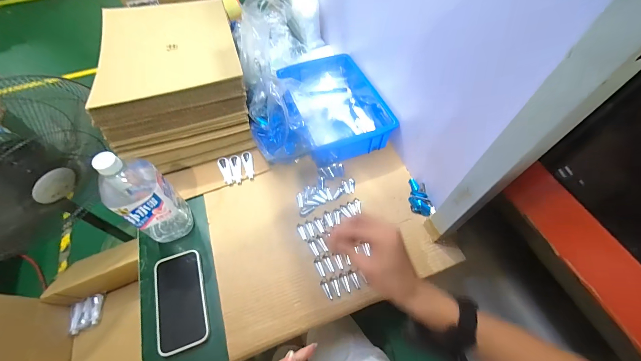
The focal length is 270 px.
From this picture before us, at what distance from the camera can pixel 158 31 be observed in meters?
0.669

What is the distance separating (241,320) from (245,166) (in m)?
0.334

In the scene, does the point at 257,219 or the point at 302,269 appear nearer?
the point at 302,269

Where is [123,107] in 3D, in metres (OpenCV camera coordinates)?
(-0.395, -0.145, 0.542)

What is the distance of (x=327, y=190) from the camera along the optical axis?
62.3 centimetres

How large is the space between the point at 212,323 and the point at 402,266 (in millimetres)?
369

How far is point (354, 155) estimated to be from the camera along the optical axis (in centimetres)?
66.8

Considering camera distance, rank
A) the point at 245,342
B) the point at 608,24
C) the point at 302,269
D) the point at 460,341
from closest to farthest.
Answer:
the point at 608,24
the point at 460,341
the point at 245,342
the point at 302,269

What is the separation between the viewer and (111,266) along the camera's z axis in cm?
77.1

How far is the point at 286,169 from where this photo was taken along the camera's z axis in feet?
2.134

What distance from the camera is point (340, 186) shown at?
626mm

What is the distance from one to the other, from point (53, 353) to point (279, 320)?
65.0 cm

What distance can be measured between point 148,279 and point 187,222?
0.406 feet

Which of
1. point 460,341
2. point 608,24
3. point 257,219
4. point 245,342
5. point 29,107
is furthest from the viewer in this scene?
point 29,107

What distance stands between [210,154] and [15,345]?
1.981 ft

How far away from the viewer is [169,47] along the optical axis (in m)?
0.641

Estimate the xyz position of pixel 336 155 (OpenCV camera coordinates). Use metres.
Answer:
(0.038, -0.059, 0.655)

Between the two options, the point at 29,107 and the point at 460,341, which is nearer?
the point at 460,341

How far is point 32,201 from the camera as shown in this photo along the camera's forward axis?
0.681 meters

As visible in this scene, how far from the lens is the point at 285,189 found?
0.623 metres

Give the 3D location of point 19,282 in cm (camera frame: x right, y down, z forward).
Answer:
(-150.3, 50.9, 135.3)

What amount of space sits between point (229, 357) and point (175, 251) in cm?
23.6

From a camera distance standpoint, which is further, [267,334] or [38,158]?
[38,158]
